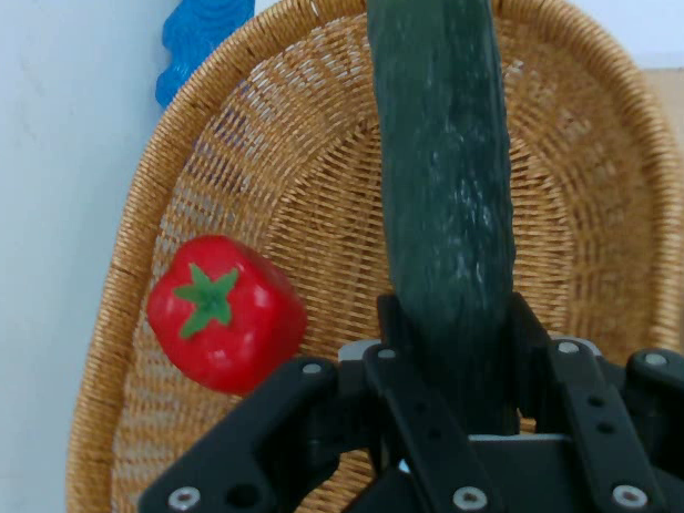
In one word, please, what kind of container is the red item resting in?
Basket

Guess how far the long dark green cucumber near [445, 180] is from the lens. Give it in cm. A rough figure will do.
About 17cm.

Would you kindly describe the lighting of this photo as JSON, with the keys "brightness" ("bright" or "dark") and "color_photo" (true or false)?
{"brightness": "bright", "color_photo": true}

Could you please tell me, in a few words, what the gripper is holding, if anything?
A dark green cucumber

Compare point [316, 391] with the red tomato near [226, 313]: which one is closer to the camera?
Point [316, 391].

